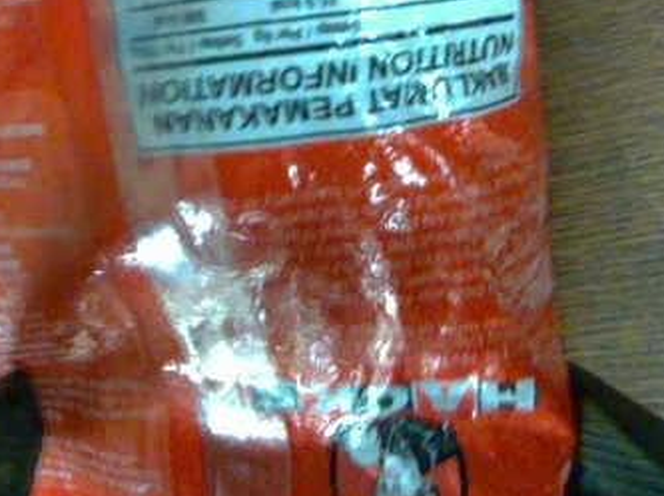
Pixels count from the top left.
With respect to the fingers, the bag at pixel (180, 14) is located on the left.
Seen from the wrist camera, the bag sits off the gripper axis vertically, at 2.3 inches up.
